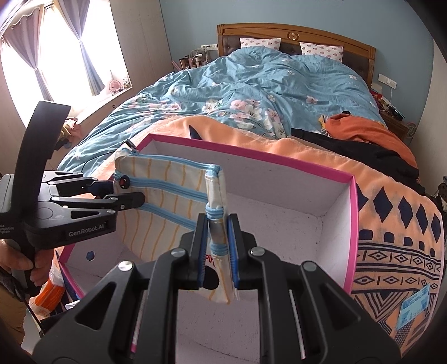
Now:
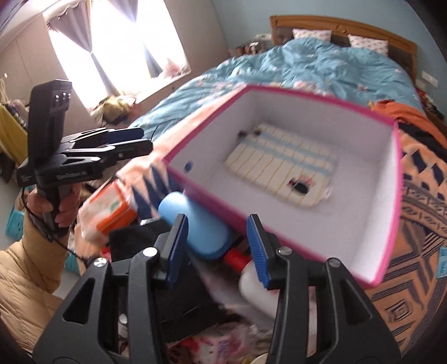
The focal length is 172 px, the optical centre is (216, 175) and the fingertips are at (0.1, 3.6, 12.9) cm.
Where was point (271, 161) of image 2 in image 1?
[176, 232]
